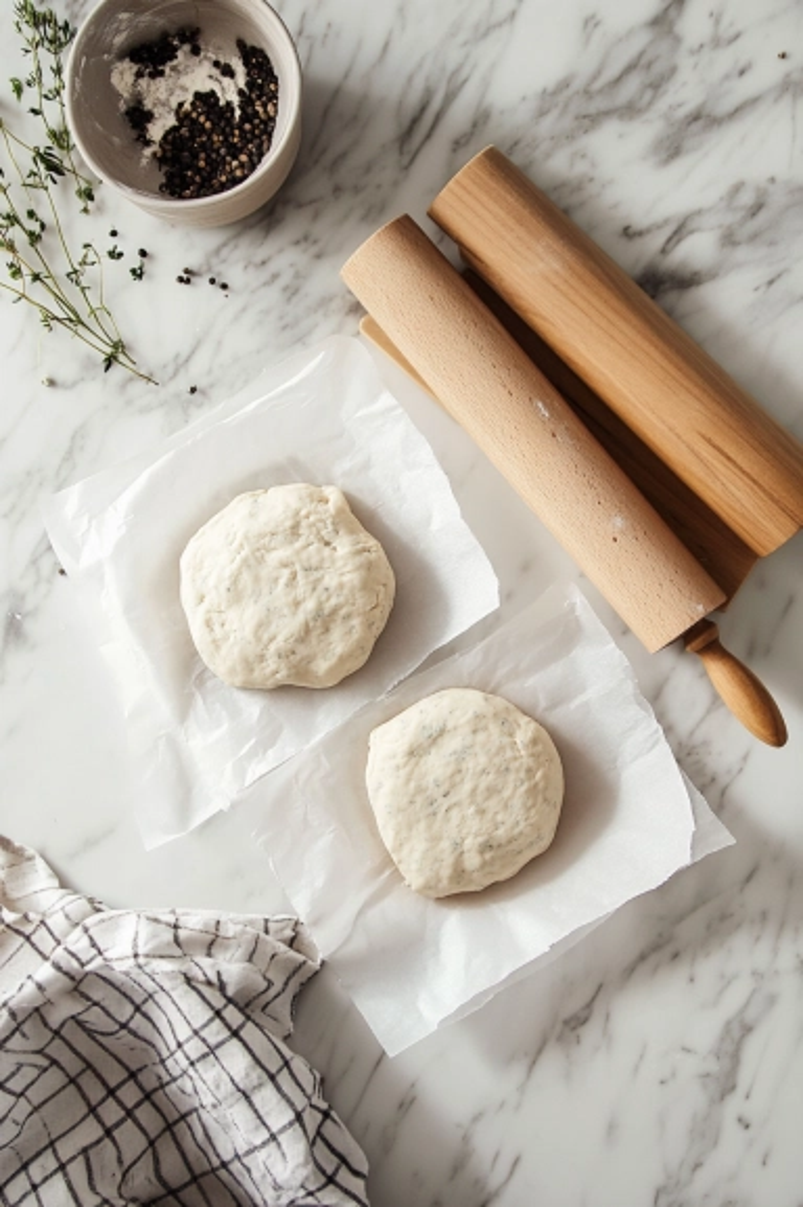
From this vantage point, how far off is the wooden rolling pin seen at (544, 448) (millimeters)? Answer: I'd say 827 mm.
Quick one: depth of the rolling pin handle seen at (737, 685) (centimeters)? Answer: Approximately 82.5 cm.
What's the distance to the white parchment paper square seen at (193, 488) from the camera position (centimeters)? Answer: It's about 89.8 cm away.
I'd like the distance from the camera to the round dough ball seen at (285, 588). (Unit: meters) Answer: I'd say 0.869 m.
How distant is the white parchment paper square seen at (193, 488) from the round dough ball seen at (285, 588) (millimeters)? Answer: Close to 86 mm.
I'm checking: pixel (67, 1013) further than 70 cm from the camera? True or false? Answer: true
